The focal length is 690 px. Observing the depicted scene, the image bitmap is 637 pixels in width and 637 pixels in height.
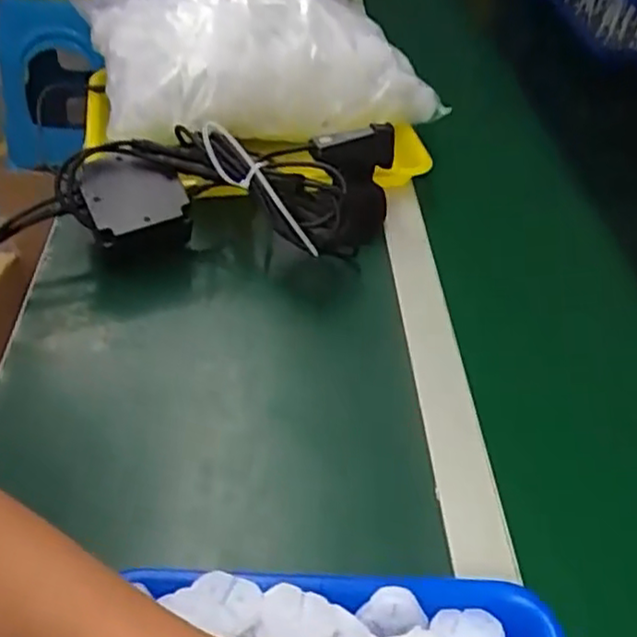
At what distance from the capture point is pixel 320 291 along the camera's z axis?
592mm

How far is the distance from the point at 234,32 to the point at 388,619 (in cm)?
56.1

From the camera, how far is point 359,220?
611 millimetres

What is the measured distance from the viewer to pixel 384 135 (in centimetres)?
64.4

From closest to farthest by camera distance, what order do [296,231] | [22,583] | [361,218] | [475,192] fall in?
[22,583] → [296,231] → [361,218] → [475,192]

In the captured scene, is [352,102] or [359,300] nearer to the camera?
[359,300]

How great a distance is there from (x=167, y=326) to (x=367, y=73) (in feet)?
1.123

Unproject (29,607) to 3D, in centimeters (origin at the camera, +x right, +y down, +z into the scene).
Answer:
(-12.1, 12.1, 29.1)

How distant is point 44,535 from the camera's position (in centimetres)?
33.1

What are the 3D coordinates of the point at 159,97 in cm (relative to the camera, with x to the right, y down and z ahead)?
(-15.1, -20.9, 65.1)

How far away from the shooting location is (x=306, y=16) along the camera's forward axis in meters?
0.731

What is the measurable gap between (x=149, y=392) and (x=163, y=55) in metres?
0.333

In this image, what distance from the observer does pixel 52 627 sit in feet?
0.918

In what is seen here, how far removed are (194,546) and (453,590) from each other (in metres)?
0.166

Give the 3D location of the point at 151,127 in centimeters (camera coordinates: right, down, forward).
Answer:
(-15.7, -17.9, 64.7)

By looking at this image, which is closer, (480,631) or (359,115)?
(480,631)

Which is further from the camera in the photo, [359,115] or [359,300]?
[359,115]

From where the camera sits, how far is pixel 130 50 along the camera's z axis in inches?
26.90

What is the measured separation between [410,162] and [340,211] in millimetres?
152

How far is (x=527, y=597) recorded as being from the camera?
0.367 metres

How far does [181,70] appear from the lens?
640 mm

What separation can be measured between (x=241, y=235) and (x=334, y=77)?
0.709 ft

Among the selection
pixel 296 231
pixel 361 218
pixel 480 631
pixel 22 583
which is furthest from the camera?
pixel 361 218
